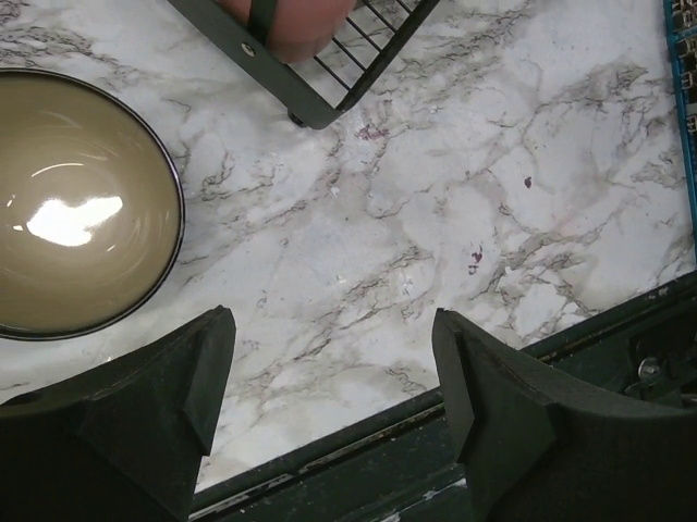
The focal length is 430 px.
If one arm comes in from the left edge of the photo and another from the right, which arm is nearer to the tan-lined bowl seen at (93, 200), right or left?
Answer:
left
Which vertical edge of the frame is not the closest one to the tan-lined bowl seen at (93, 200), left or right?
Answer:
right
